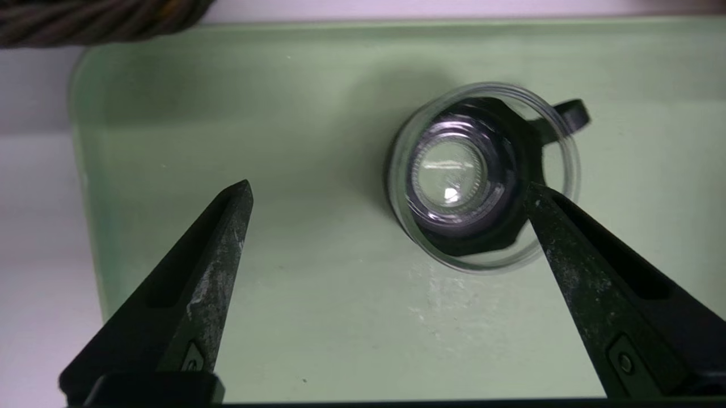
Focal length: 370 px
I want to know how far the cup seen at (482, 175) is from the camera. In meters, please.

0.195

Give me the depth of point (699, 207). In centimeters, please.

21.4

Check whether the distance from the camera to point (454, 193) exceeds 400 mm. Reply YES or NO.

NO

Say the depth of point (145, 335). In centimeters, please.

6.7

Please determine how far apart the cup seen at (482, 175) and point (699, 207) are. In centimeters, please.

13.8

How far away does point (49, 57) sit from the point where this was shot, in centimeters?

16.7

